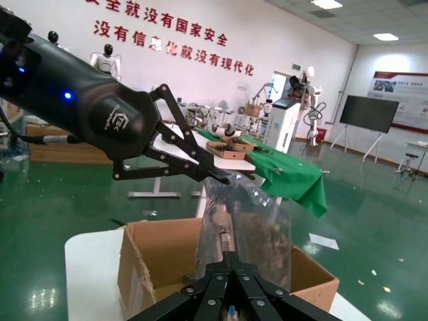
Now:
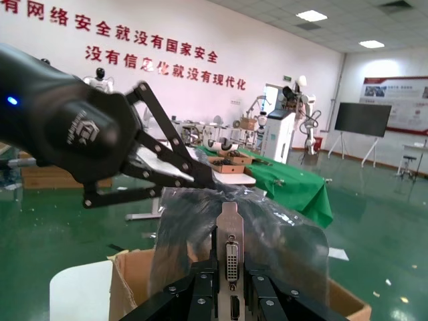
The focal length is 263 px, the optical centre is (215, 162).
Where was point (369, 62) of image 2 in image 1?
[381, 55]
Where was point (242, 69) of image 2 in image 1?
[251, 54]
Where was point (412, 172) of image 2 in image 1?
[412, 170]
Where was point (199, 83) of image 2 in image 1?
[207, 66]
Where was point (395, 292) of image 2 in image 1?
[379, 282]
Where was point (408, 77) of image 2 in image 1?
[419, 74]
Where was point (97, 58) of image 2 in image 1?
[106, 34]
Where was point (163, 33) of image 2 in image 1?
[174, 12]
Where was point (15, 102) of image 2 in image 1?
[69, 97]
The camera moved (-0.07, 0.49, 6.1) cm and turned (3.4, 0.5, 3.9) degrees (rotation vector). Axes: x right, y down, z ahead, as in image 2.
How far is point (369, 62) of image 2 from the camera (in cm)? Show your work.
Same point in image 1: (381, 55)
Lens distortion: small
Without the rotation = (381, 55) rotated by (-3.4, -0.5, -3.9) degrees = (367, 63)
Shift in x = 367 - 369 = -2 px, too small to triangulate
Depth ≈ 663.6 cm
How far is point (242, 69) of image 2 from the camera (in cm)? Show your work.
Same point in image 1: (251, 54)
Lens distortion: small
Without the rotation = (251, 54) rotated by (-3.4, -0.5, -3.9) degrees = (241, 70)
Shift in x = 241 - 242 = -1 px, too small to triangulate
Depth ≈ 688.1 cm
